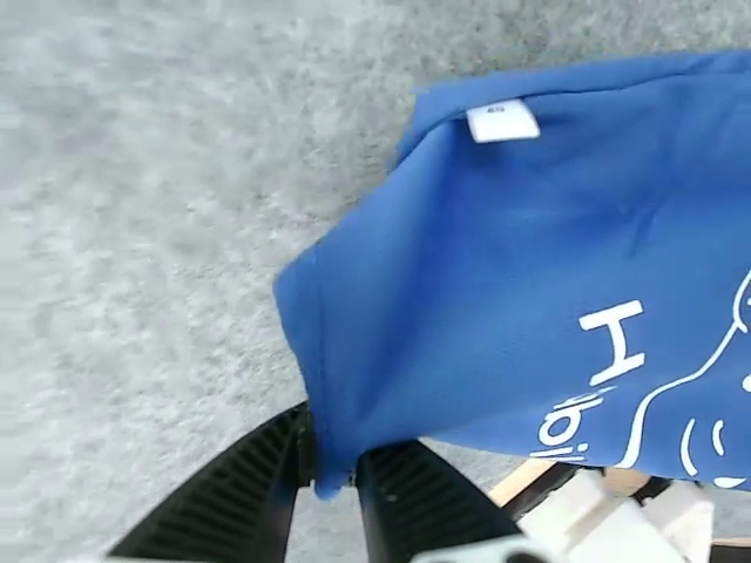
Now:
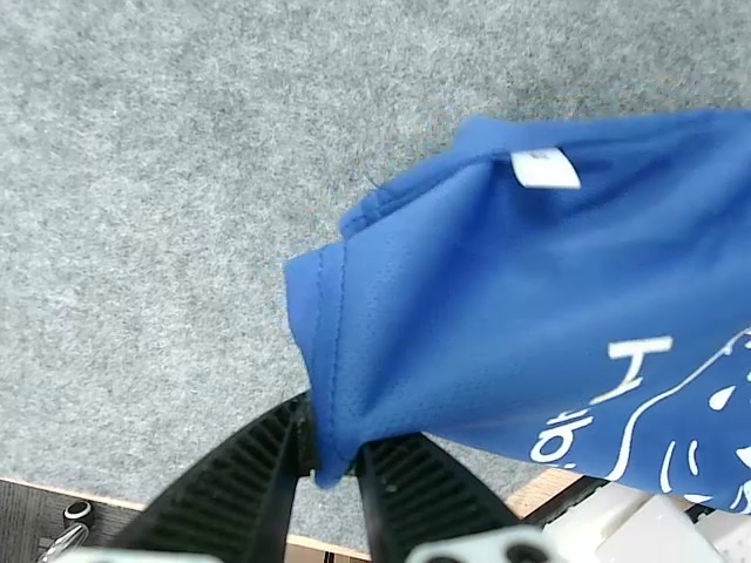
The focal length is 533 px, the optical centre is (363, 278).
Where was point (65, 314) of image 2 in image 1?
out of view
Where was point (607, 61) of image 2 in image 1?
[567, 35]
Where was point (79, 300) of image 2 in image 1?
out of view
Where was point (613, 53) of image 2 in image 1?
[574, 25]
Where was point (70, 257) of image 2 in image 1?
out of view
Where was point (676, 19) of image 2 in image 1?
out of view
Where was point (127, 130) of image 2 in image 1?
out of view
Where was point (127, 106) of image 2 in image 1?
out of view
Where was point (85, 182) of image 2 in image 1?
out of view
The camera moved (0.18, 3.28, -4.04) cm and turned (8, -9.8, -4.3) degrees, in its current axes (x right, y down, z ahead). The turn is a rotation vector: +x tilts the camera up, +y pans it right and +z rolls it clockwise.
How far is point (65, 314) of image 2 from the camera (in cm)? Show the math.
Same point in image 1: out of view, so can't triangulate
Estimated depth ≈ 22.0 cm
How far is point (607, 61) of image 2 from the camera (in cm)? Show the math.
Same point in image 1: (567, 35)
Lens distortion: small
Without the rotation = (567, 35) rotated by (-8, 9.8, 4.3) degrees = (682, 123)
Disparity in x = 682 - 607 = 75 px
Pixels from centre = 682 - 363 = 319 px
Depth = (focal length * move right - pixels from centre * move ahead) / disparity = (533 * 0.18 - 319 * (-4.04)) / 75 = (95.94 - (-1288.76)) / 75 = 1384.7 / 75 = 18.5 cm
